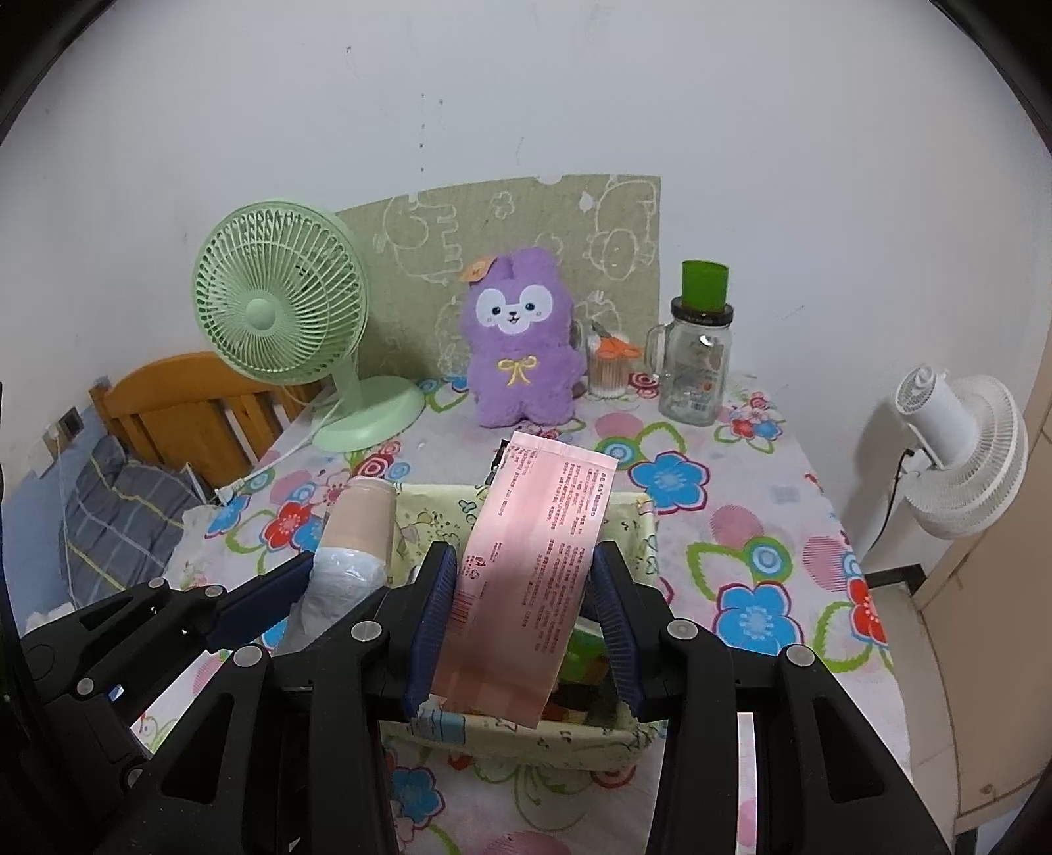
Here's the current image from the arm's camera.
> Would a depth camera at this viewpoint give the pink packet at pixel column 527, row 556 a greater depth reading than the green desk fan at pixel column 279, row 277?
no
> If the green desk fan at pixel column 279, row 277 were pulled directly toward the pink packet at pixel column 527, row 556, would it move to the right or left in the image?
right
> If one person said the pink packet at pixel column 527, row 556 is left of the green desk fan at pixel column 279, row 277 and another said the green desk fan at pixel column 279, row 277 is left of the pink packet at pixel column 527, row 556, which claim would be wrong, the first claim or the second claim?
the first claim
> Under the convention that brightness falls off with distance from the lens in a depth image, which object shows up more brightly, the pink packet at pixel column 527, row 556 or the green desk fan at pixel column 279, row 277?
the pink packet
